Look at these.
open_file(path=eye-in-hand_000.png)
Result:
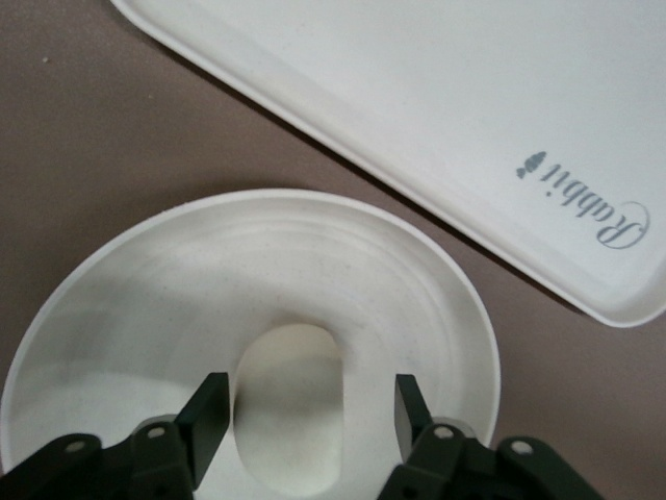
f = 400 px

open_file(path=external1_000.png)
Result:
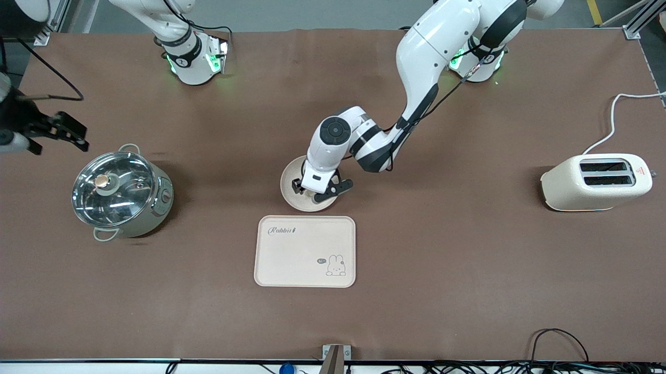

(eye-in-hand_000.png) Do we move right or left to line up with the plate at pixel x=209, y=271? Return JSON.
{"estimate": "left"}

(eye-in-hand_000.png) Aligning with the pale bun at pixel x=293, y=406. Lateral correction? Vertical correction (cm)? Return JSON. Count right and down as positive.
{"right_cm": -0.6, "down_cm": -0.6}

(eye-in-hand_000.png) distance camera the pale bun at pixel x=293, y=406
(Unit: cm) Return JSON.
{"estimate_cm": 15.1}

